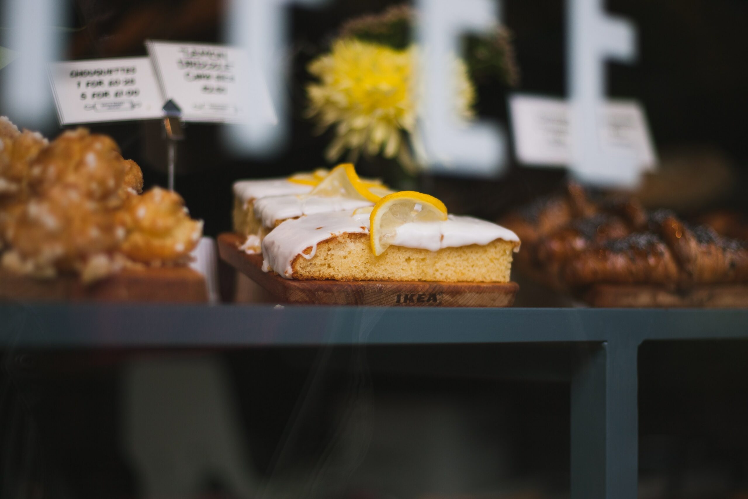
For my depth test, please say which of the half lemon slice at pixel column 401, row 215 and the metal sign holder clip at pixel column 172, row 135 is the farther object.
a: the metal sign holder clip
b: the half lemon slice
a
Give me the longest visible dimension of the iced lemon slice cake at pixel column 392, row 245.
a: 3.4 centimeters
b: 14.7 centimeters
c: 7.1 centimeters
b
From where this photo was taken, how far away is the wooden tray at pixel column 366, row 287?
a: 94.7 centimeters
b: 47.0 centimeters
b
